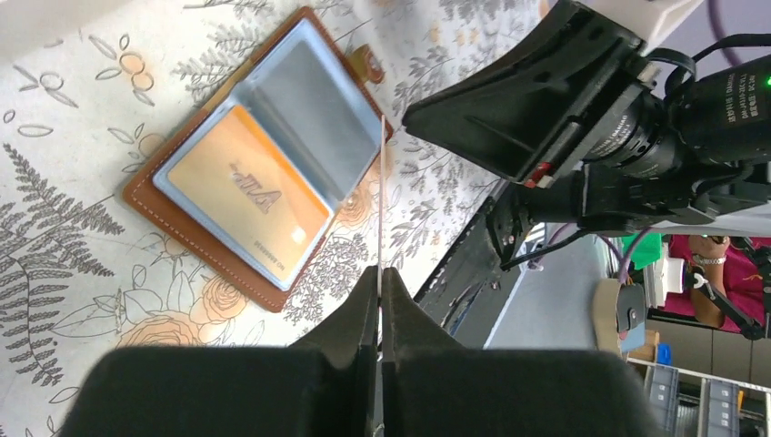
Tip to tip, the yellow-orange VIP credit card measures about 8.7 centimetres.
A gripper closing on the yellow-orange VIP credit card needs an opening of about 5.8 centimetres.
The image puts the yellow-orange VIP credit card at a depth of 20.4 centimetres.
